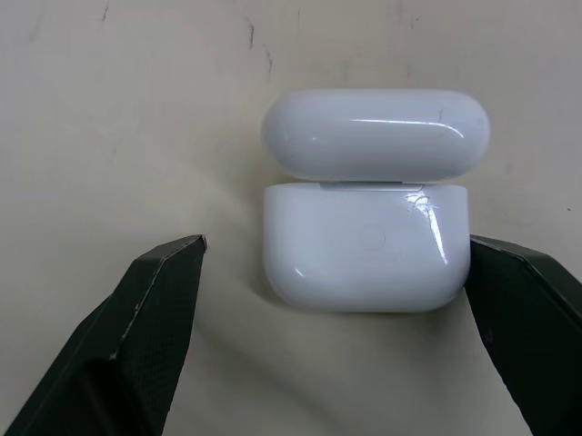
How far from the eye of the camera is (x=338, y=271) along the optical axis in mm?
79

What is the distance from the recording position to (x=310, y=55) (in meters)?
0.11

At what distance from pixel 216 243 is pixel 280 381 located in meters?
0.04

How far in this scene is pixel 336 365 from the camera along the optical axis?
93 millimetres

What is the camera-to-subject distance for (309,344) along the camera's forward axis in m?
0.09

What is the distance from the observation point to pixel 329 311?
0.275 ft

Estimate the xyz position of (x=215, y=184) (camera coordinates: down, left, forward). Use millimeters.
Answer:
(-10, 20, 104)

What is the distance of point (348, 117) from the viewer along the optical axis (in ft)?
0.24

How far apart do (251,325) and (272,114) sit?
5.6 cm

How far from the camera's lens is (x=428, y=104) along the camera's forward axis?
7.3 cm

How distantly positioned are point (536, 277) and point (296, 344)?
0.06 metres

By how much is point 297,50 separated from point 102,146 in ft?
0.22

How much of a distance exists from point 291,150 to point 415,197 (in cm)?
3.1

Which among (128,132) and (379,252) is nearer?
(379,252)

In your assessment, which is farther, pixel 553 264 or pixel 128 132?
pixel 128 132

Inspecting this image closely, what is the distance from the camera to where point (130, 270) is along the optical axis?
7.0 cm

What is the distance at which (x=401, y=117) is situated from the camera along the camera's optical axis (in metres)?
0.07

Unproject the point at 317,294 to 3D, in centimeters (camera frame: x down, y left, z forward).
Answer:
(1.7, -0.7, 8.0)

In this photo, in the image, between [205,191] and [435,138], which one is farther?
[205,191]

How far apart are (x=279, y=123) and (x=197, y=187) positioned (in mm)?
40

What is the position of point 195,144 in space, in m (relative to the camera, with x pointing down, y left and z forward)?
(-0.023, 0.027, 0.107)
